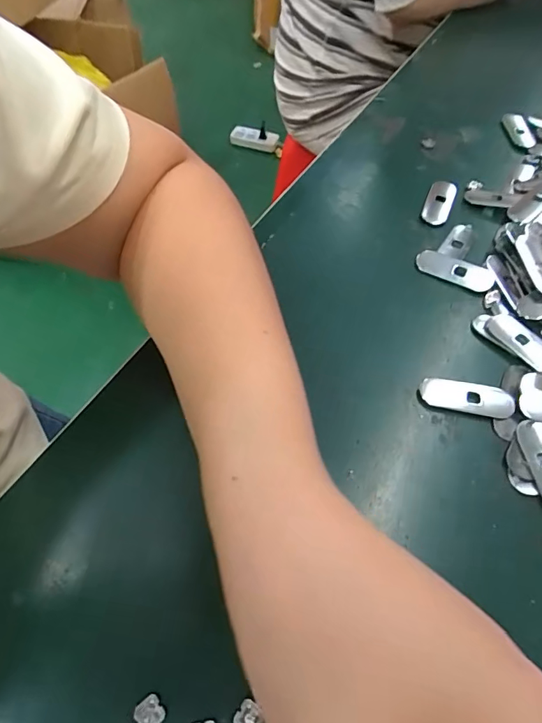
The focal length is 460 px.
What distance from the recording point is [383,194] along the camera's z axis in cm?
35.6

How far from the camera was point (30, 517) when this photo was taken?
0.236 m

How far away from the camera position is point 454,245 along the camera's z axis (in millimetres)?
325

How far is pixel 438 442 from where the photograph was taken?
0.249m

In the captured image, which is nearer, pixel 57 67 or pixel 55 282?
pixel 57 67

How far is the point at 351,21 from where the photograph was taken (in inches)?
25.96

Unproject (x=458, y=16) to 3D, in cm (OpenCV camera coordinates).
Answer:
(22.3, -40.9, 54.4)

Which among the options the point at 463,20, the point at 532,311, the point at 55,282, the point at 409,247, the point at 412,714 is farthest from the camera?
the point at 55,282

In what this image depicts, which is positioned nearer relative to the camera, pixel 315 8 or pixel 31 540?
pixel 31 540

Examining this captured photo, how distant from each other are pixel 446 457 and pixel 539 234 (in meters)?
0.177

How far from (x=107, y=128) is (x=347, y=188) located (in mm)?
203

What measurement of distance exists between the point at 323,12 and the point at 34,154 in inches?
26.25

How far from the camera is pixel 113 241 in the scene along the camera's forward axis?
233 millimetres

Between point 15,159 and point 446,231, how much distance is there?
0.275 m

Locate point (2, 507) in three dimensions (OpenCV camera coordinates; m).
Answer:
(-0.136, 0.074, 0.232)

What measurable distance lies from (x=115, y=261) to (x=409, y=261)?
19.6 cm

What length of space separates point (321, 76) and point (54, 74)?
0.642 metres

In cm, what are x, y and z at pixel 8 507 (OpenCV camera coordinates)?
(-13.4, 7.5, 23.3)

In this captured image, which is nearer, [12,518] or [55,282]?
[12,518]

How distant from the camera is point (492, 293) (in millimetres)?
297

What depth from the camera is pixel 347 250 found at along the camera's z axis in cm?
33.7

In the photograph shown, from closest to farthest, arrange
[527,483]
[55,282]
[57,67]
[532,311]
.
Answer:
[57,67]
[527,483]
[532,311]
[55,282]

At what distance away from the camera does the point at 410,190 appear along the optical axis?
355 millimetres
